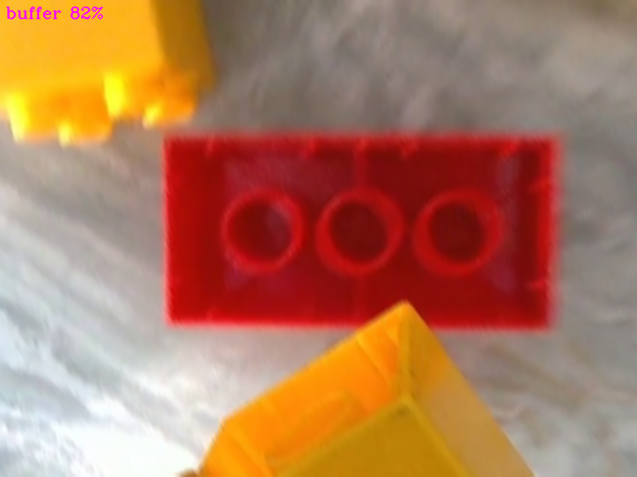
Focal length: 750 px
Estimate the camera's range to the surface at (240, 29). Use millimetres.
144
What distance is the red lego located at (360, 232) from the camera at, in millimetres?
123
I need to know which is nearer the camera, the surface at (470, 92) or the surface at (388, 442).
surface at (388, 442)
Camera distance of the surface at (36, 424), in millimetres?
154
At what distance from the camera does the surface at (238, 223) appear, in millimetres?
126
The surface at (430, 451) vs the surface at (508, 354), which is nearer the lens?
surface at (430, 451)
